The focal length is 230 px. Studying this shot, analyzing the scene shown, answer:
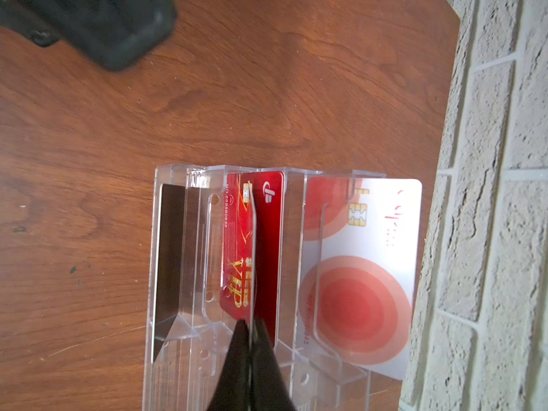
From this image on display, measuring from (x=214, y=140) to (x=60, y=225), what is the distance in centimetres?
11.2

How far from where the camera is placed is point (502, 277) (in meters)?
0.309

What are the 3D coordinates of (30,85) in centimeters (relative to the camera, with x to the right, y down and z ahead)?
(-13.7, -6.4, 11.3)

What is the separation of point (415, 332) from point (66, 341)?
41.4 centimetres

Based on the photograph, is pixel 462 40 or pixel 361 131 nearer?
pixel 361 131

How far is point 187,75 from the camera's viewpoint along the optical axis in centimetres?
16.1

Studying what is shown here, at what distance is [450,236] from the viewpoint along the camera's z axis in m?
0.353

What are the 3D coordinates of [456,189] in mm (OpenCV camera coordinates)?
(256, -22, 358)

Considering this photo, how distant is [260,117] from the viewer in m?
0.198

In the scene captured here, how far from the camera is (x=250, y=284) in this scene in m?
0.106

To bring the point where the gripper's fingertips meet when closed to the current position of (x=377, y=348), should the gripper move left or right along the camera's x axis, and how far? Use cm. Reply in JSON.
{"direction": "right", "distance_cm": 6.5}

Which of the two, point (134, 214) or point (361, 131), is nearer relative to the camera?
point (134, 214)

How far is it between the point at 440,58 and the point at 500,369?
1.249 ft

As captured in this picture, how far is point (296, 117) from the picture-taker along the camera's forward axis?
8.63 inches

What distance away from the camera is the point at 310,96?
22.8cm

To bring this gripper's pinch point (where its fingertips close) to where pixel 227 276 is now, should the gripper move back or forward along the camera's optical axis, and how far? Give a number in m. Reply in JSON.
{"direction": "forward", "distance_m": 0.022}

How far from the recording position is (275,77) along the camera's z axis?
8.00 inches

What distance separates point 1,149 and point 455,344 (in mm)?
481

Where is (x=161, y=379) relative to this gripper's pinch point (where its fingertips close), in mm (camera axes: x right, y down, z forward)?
(-70, 71, 68)

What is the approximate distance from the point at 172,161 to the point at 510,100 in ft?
1.395

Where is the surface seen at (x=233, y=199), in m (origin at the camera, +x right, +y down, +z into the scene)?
(-0.023, -0.003, 0.126)

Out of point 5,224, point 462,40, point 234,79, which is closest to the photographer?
point 5,224

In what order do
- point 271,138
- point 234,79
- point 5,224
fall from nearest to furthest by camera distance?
1. point 5,224
2. point 234,79
3. point 271,138

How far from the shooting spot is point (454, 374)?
325 millimetres

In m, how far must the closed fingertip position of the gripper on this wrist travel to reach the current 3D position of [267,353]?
0.023

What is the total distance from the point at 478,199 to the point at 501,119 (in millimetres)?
101

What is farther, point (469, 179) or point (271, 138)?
point (469, 179)
